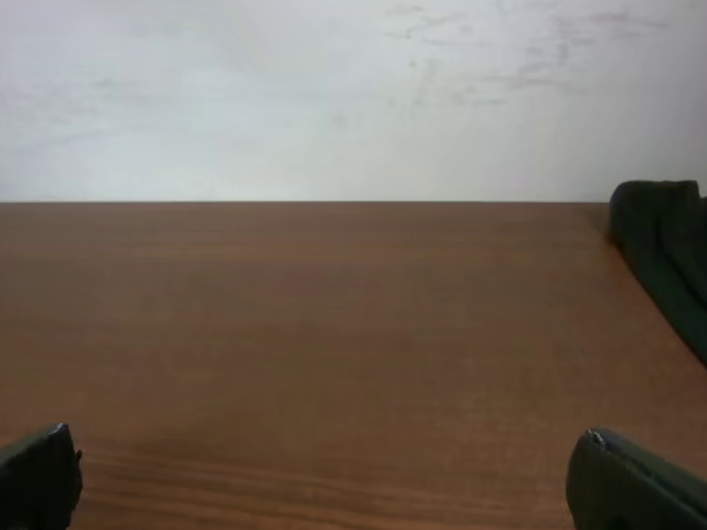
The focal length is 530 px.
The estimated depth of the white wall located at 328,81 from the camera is 55.7 centimeters.
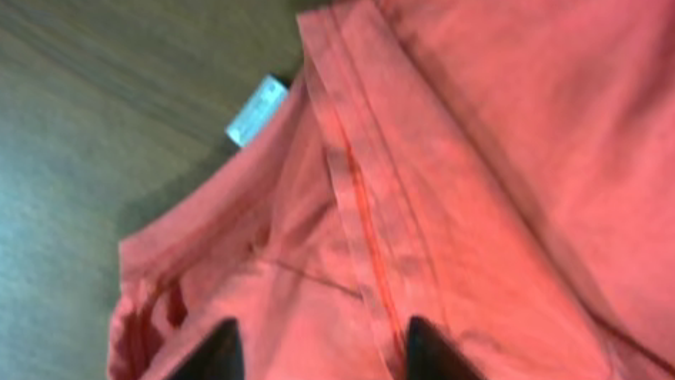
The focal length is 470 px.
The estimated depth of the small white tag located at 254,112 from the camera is 21.4 centimeters.
